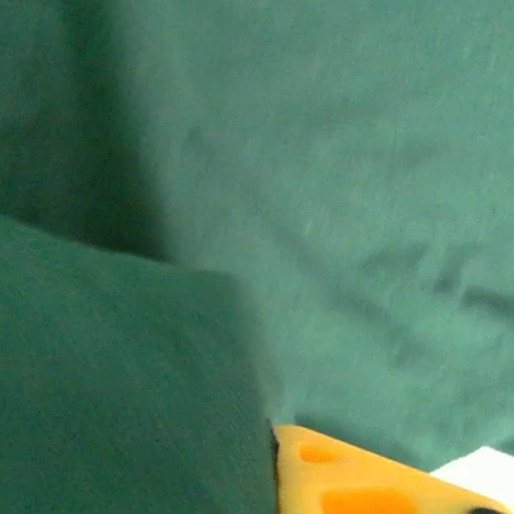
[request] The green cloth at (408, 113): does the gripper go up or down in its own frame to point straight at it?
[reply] up
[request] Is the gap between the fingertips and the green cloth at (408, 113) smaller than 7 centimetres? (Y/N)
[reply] N
